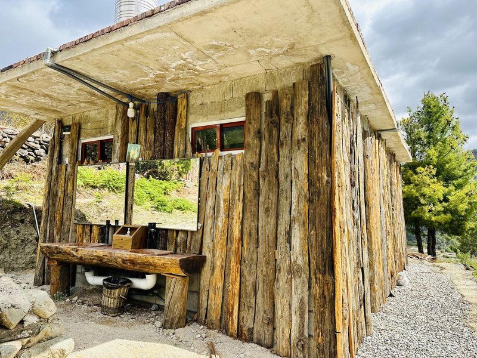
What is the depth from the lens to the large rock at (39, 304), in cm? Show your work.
Edges: (25, 291), (56, 312)
Physical size across the line of sight ≈ 31.7 cm
Size in the image = √((56 − 25)² + (312 − 291)²) = 37 px
Focal length ≈ 320 px
Depth = focal length × physical size ÷ size in the image = 320 × 31.7 ÷ 37 = 274.2 cm
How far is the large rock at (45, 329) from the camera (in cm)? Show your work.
Edges: (23, 347), (60, 321)
Physical size across the line of sight ≈ 38.9 cm
Size in the image = √((60 − 23)² + (347 − 321)²) = 45 px
Depth = focal length × physical size ÷ size in the image = 320 × 38.9 ÷ 45 = 276.6 cm
